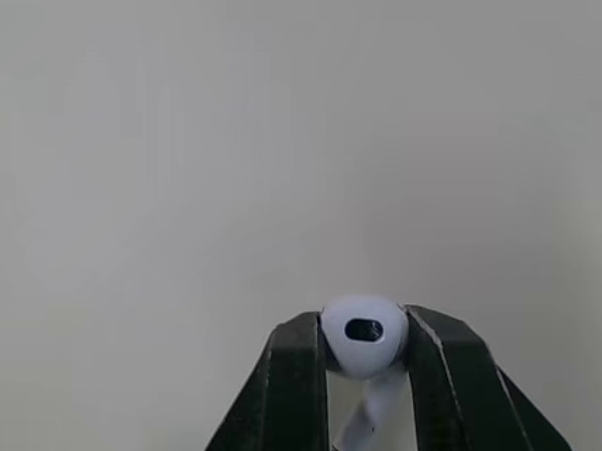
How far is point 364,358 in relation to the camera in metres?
0.090

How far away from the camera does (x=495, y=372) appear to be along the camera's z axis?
72 millimetres

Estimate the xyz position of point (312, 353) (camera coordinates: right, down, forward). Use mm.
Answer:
(2, 18, 78)

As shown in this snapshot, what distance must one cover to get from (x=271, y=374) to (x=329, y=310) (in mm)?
23

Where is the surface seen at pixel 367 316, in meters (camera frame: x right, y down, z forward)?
(0.011, 0.015, 0.090)

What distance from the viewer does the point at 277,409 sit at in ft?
0.223

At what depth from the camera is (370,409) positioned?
0.097m

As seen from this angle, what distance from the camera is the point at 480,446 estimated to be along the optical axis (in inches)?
2.41

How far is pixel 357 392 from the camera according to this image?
0.103m

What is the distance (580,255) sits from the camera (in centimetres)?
11.3

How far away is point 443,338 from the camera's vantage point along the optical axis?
0.260 ft

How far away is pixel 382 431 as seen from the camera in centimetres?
10.2

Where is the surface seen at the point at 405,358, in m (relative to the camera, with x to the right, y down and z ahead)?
(0.018, 0.022, 0.091)
